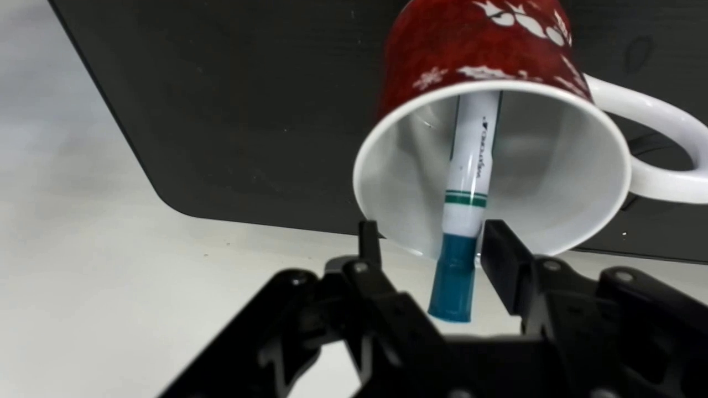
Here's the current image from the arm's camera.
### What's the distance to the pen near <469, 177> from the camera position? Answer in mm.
153

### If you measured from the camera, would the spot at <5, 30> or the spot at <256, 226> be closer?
spot at <256, 226>

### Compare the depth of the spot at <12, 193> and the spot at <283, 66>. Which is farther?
spot at <12, 193>

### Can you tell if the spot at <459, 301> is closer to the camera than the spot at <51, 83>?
yes

